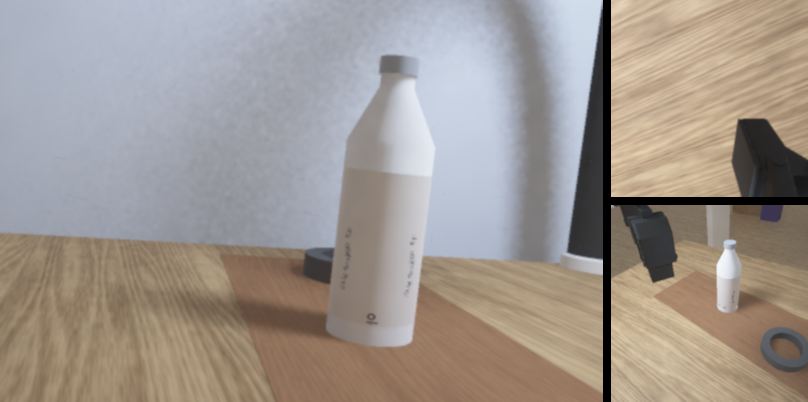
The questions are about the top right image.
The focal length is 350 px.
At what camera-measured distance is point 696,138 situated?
0.53m

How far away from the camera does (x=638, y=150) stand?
53.0cm

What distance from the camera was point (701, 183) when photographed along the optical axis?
57.9 cm

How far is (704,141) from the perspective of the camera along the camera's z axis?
1.752ft

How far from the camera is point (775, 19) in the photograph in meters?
0.44
